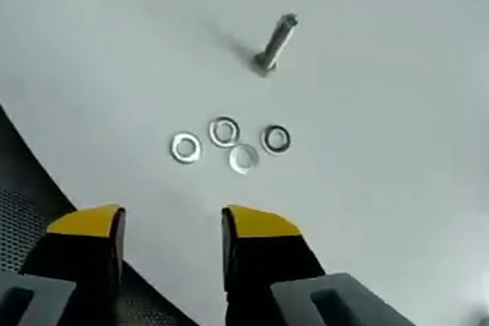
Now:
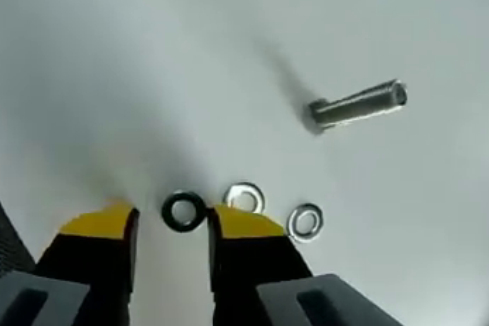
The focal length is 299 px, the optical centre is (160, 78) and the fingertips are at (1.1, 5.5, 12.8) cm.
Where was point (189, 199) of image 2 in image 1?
[185, 136]
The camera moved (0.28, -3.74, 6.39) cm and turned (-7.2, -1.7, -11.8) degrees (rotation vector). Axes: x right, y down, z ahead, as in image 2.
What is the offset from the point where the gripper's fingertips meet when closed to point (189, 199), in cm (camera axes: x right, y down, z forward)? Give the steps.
Match in image 1: (185, 136)
Lens distortion: small
Corrected for the turn = (185, 136) rotated by (7.2, 1.7, 11.8) degrees = (185, 103)
Shift in y = 103 - 199 = -96 px
Pixels from centre = 103 - 78 = 25 px
Depth = (focal length × move down - pixels from centre × move ahead) / shift = (299 × (-3.74) - 25 × 6.39) / (-96) = (-1118.26 - 159.75) / (-96) = -1278.01 / (-96) = 13.3 cm
Right of the camera ≈ 1.3 cm
Down from the camera ≈ 5.7 cm
Offset = (right, down, depth) - fingertips = (1.3, 5.7, 13.3) - (1.1, 5.5, 12.8) = (0.2, 0.2, 0.5) cm
Between the fingers? maybe
